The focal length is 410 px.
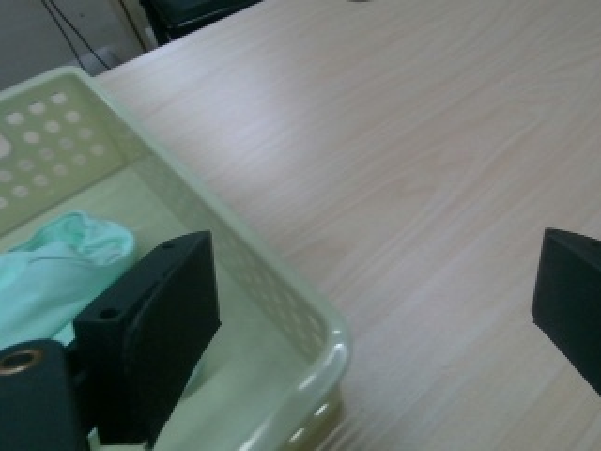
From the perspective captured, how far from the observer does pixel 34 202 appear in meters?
0.324

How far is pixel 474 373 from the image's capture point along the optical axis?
0.673 feet

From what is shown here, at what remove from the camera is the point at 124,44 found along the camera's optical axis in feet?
4.747

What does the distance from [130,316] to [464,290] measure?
0.208 meters

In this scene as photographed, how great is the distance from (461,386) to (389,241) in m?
0.097

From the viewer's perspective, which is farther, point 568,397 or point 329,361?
point 568,397

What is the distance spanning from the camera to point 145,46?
1.482 metres

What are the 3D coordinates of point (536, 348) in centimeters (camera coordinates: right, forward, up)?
(12.6, 20.6, -6.6)

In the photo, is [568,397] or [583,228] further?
[583,228]

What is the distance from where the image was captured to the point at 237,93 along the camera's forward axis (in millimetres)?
395

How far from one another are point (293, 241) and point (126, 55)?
4.806 feet

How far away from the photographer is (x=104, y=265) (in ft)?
0.712

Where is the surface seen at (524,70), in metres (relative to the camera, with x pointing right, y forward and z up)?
(0.202, 0.349, 0.140)

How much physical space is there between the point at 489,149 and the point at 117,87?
1.202 ft

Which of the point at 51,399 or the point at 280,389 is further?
the point at 280,389

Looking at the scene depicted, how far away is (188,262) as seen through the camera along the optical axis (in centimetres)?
8.6

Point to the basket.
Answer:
(308, 326)

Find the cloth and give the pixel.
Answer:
(27, 282)

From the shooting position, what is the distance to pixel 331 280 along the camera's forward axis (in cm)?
25.3
